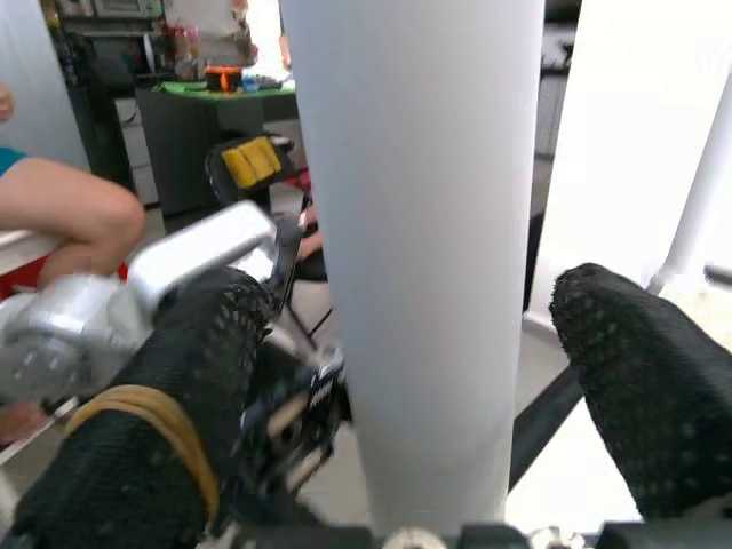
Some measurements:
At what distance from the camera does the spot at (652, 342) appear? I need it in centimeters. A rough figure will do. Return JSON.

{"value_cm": 7}

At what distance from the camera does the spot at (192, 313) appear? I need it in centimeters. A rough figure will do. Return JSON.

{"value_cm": 8}

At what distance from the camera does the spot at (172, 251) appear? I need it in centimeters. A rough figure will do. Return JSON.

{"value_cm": 20}

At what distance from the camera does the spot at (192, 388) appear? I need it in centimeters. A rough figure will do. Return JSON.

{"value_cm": 7}

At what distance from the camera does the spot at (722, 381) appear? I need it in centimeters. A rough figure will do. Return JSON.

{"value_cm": 6}

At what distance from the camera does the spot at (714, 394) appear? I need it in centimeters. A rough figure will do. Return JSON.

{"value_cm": 6}

